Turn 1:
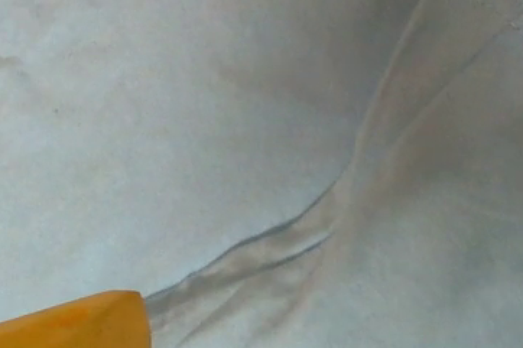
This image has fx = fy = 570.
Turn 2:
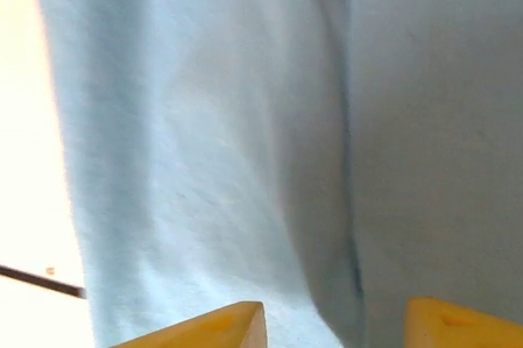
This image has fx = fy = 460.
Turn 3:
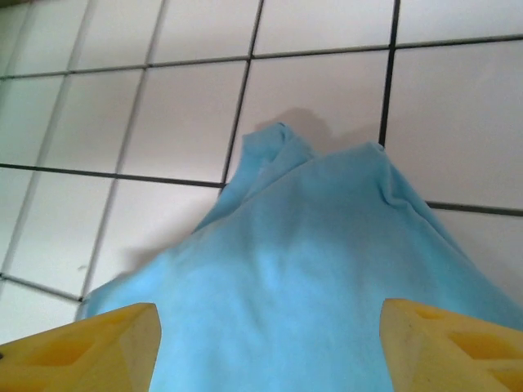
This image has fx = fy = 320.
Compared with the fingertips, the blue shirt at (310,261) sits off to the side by 0.023 m right.
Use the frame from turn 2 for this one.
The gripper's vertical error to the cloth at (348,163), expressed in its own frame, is 0.020 m up.
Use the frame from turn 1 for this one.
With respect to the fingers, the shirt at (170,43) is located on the left.
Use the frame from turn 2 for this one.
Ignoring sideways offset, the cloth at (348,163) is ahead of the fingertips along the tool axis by 0.033 m.
